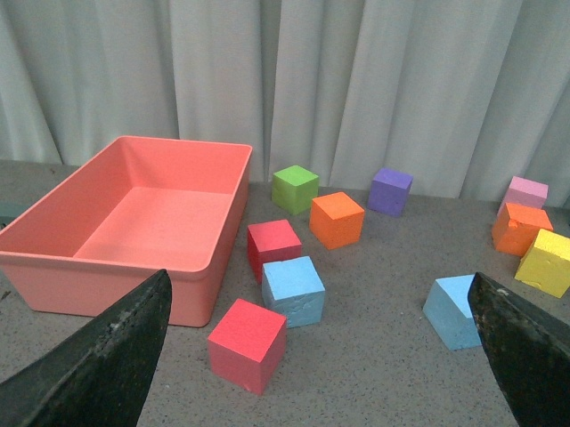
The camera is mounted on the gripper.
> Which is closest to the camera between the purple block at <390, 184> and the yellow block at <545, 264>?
Should be the yellow block.
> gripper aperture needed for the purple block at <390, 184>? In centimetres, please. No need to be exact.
My estimate is 6 cm.
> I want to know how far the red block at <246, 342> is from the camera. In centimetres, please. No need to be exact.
Somewhere near 34 cm.
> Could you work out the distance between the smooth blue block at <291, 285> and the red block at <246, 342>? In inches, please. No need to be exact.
Approximately 4 in.
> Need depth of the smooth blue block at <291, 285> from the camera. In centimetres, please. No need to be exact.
I'd estimate 41 cm.
